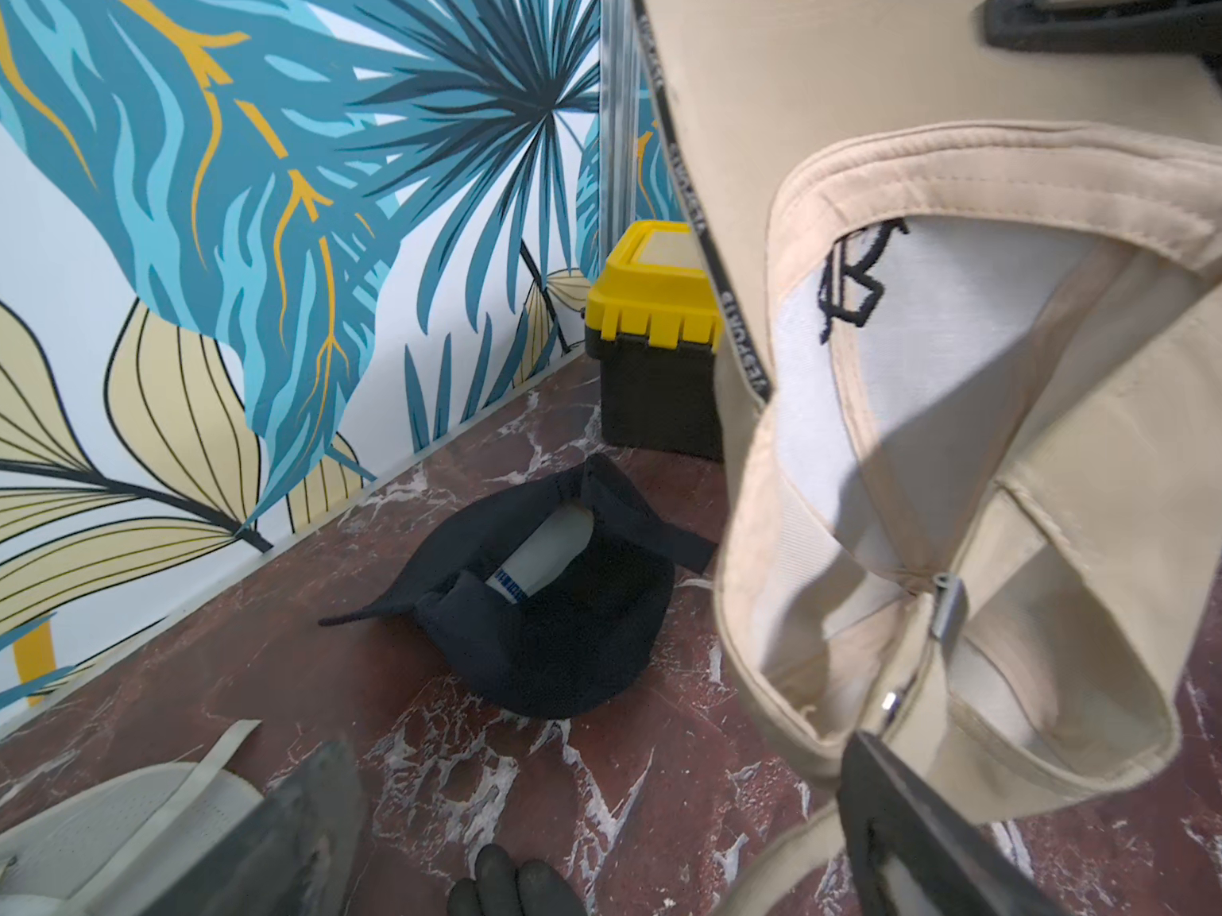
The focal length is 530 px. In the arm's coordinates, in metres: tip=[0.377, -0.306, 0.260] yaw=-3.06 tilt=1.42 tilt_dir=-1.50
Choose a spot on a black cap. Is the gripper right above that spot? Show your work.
Black cap: pixel (554, 622)
Where the gripper would land: below the picture
Offset right in the picture ~ -0.026 m
Offset up in the picture ~ 0.191 m
Picture right, in the arm's axes = (cos(yaw), sin(yaw)) = (cos(-3.06), sin(-3.06)) = (-0.997, -0.082)
Picture up, in the arm's axes = (-sin(yaw), cos(yaw)) = (0.082, -0.997)
Move = offset right * picture right + offset up * picture up = -0.026 * (-0.997, -0.082) + 0.191 * (0.082, -0.997) = (0.042, -0.188) m
Goal = tip + move = (0.377, -0.306) + (0.042, -0.188) = (0.419, -0.494) m
Distance to move = sqrt(0.042**2 + (-0.188)**2) = 0.193 m
Lined up (within 0.02 m)? 0.193 >= 0.02, so no
